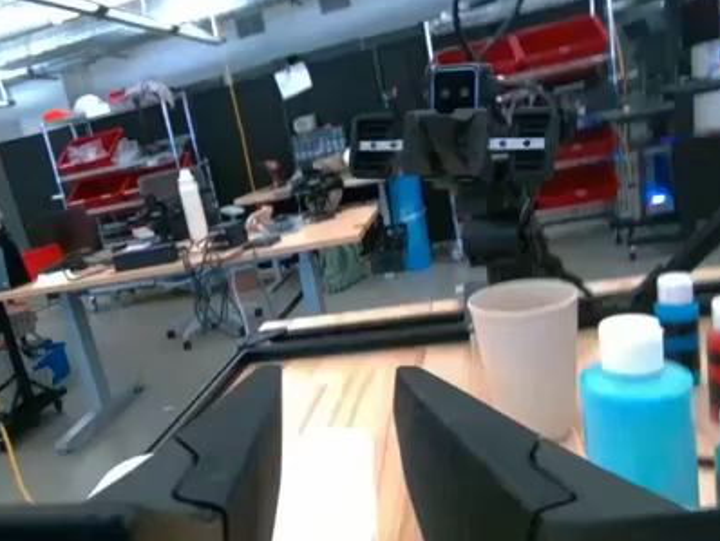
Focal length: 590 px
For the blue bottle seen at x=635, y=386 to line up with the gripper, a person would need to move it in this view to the left.
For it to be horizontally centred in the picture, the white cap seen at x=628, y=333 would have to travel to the left.
